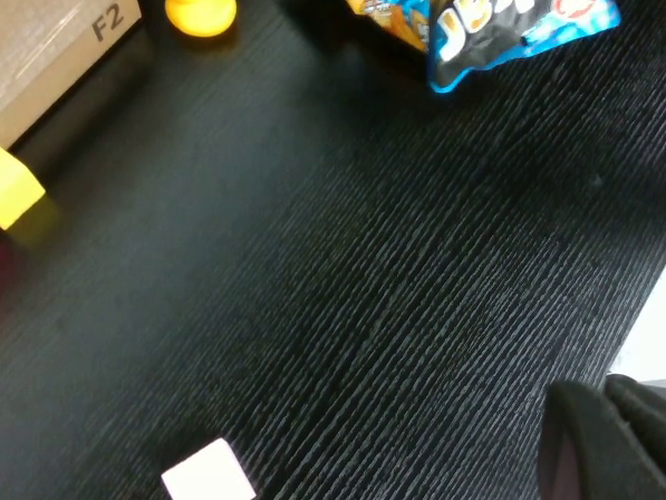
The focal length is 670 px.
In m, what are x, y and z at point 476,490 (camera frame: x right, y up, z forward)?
(0.081, -0.136, 0.382)

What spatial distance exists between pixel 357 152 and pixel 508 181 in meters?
0.104

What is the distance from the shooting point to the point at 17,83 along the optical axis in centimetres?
41.4

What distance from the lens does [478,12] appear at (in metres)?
0.431

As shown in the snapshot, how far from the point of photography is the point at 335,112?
1.554 ft

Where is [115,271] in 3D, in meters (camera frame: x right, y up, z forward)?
(-0.134, -0.013, 0.417)

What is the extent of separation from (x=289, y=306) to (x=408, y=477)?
122 millimetres

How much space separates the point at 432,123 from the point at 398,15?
7.6 centimetres

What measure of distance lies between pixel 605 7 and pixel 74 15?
345 millimetres

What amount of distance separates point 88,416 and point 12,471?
4.8cm

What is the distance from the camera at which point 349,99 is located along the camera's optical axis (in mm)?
477

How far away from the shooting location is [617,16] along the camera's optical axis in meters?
0.471

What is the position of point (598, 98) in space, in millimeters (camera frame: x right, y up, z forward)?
(189, 108, 486)

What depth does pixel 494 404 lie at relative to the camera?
15.75 inches

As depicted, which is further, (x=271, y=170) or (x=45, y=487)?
(x=271, y=170)

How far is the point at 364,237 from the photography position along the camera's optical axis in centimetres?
43.5

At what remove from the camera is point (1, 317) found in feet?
1.319

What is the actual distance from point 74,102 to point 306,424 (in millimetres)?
266

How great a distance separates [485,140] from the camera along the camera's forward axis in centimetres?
47.1

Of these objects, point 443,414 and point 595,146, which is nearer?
point 443,414

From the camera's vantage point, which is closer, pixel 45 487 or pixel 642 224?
pixel 45 487
